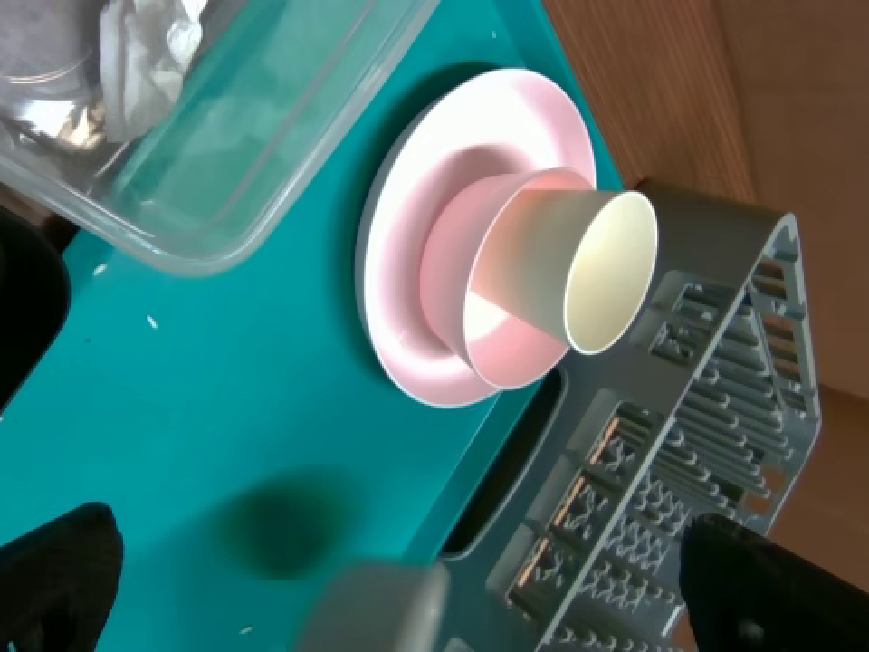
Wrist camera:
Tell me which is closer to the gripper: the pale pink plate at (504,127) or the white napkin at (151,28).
The white napkin
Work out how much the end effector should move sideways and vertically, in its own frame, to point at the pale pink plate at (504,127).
5.3 centimetres right; 3.0 centimetres up
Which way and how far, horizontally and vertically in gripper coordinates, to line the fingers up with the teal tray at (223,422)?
8.2 centimetres left; 8.7 centimetres down
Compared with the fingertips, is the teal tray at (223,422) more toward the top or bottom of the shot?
Top
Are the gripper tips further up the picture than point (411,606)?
Yes
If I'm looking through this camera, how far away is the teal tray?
27.1 centimetres
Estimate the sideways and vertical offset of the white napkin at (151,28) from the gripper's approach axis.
7.1 centimetres left; 7.5 centimetres up
